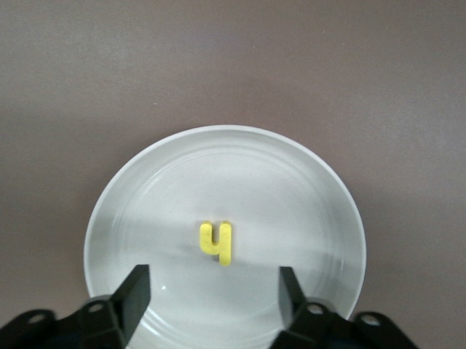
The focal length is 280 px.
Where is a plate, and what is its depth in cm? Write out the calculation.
Position in the image: (288, 210)
Endpoints: (86, 237), (363, 237)
Size in the image = 363 - 86 = 277 px
Actual size ≈ 19.3 cm
Distance from the camera = focal length * actual size / size in the image = 280 * 19.3 / 277 = 19.5 cm
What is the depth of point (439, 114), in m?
0.211
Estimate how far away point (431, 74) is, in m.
0.206
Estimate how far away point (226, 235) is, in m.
0.211
